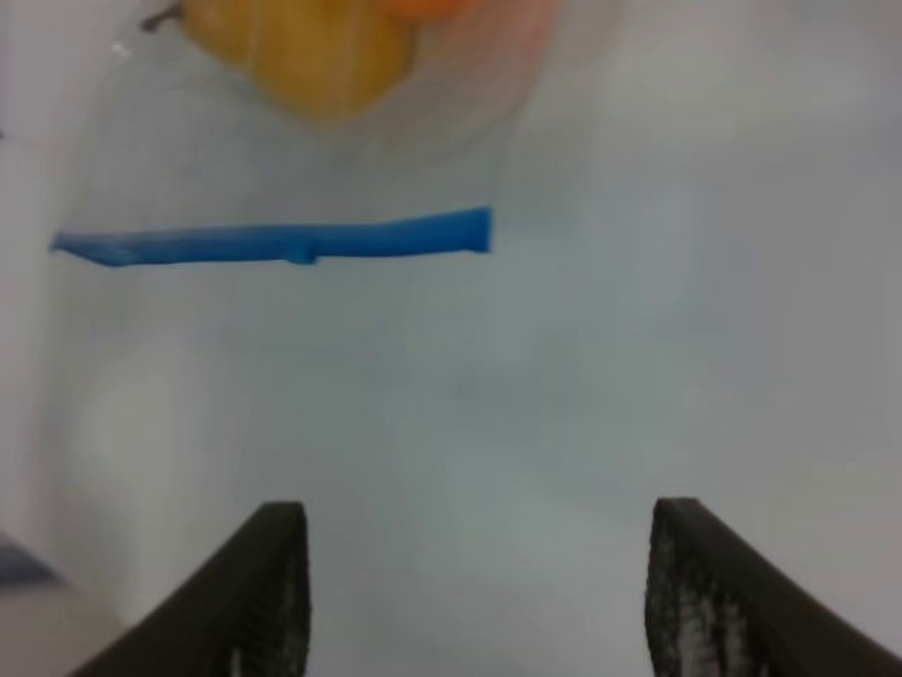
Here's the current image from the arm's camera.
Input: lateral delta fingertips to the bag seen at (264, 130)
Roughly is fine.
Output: left 4 inches
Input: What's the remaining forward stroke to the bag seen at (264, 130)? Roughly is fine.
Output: about 13 inches
